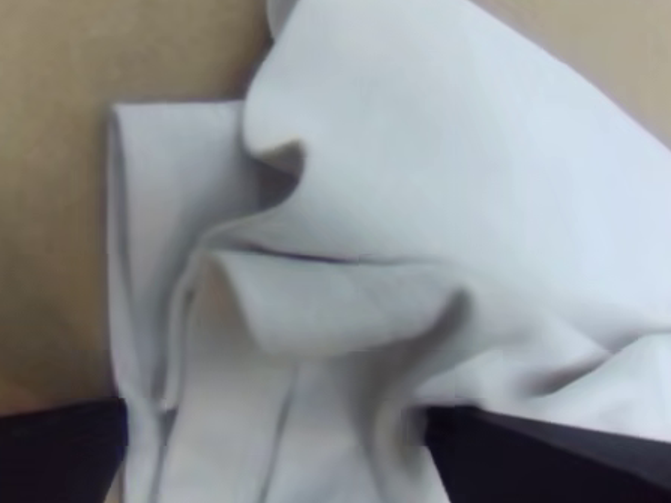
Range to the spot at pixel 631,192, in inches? 8.6 inches
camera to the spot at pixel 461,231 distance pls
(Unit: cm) 14.9 centimetres
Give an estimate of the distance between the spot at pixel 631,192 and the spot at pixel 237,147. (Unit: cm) 19.5 centimetres
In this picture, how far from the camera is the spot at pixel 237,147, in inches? 4.3 inches
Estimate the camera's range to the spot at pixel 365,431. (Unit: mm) 123 millimetres
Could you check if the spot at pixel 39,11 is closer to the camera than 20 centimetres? Yep
